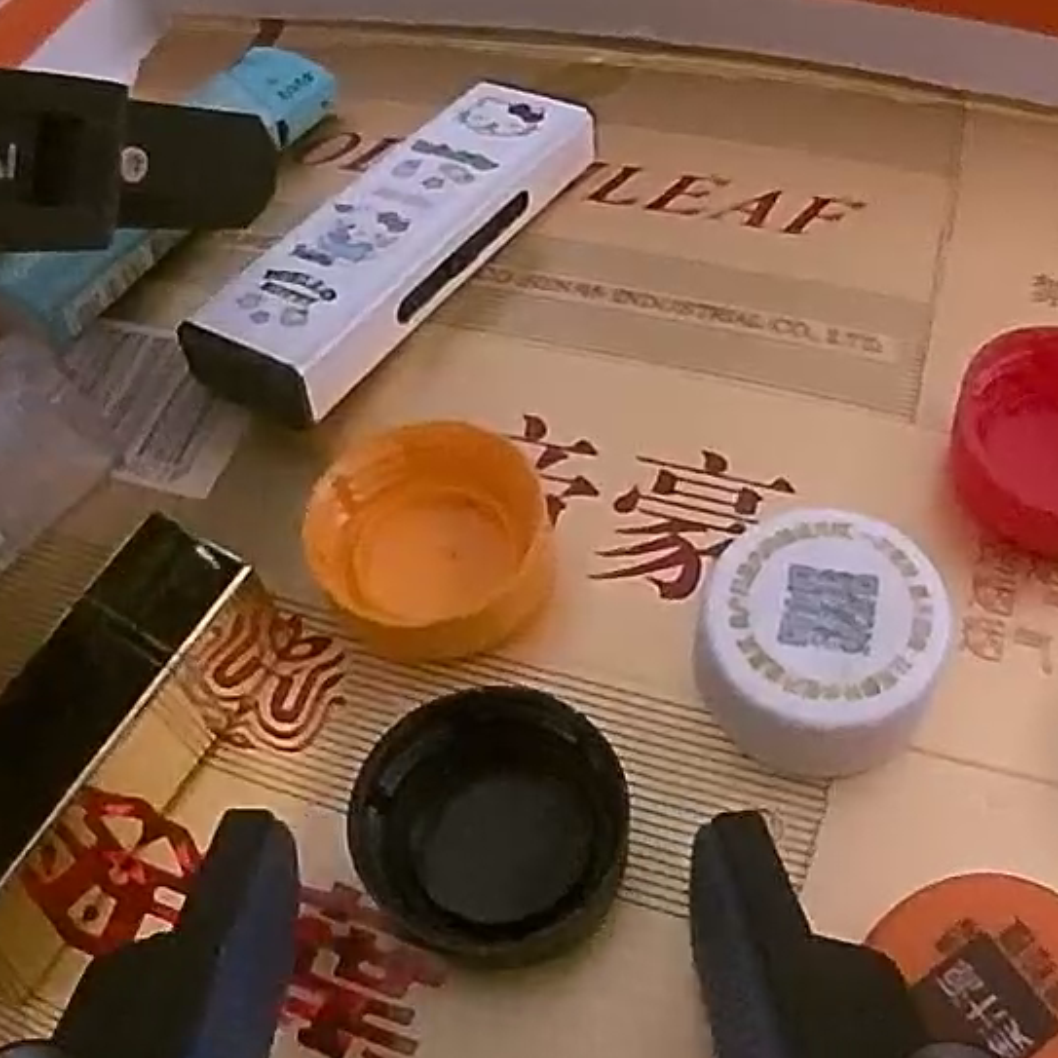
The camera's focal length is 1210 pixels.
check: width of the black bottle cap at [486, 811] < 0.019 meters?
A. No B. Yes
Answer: A
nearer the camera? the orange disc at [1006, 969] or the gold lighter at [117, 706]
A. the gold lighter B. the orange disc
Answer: B
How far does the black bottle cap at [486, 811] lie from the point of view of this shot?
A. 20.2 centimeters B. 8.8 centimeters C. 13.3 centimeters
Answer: C
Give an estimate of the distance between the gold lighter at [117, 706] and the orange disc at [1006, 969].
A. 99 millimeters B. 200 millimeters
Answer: A
